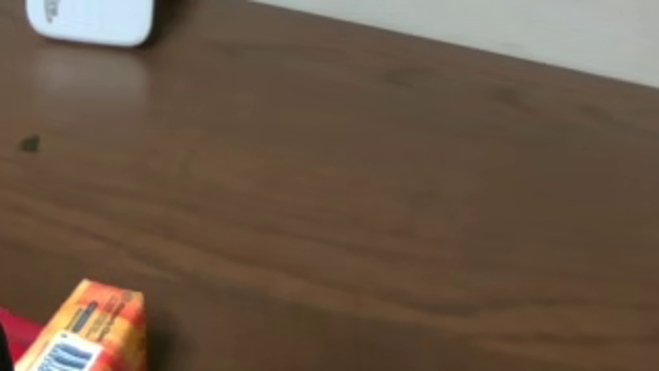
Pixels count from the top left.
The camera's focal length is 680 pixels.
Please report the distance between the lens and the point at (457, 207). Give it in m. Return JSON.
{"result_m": 0.402}
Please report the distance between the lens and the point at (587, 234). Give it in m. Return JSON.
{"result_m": 0.401}
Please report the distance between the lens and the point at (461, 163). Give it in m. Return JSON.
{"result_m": 0.439}
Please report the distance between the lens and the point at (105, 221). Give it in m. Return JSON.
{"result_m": 0.348}
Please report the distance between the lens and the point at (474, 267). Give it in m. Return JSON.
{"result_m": 0.363}
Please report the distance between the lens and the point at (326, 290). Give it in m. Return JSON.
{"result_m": 0.335}
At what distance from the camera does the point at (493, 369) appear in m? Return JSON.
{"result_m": 0.312}
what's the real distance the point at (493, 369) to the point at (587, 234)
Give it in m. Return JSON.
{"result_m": 0.130}
